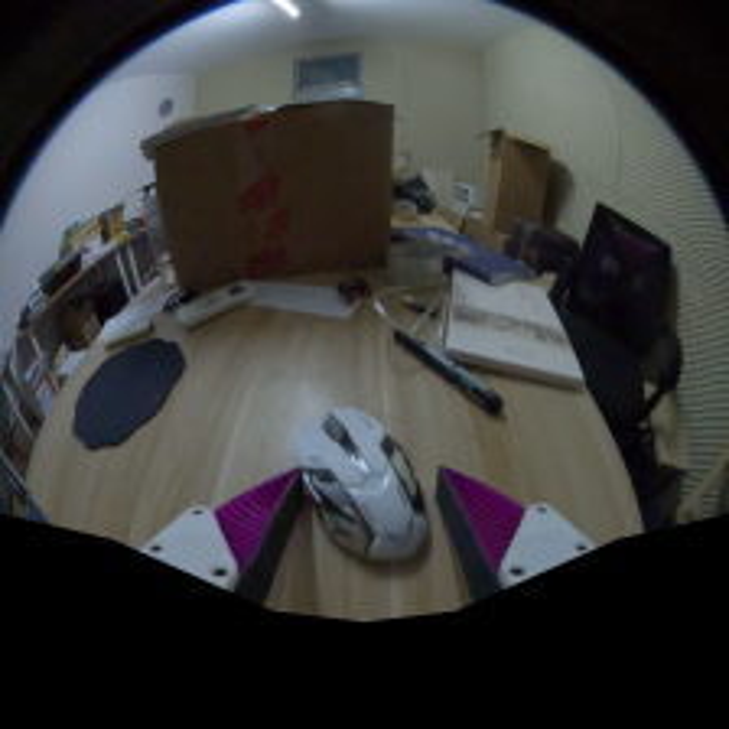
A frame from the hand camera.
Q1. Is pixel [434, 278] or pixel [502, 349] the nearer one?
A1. Pixel [502, 349].

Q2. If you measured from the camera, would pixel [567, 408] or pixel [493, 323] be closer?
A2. Pixel [567, 408].

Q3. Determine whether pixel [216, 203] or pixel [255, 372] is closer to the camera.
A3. Pixel [255, 372].

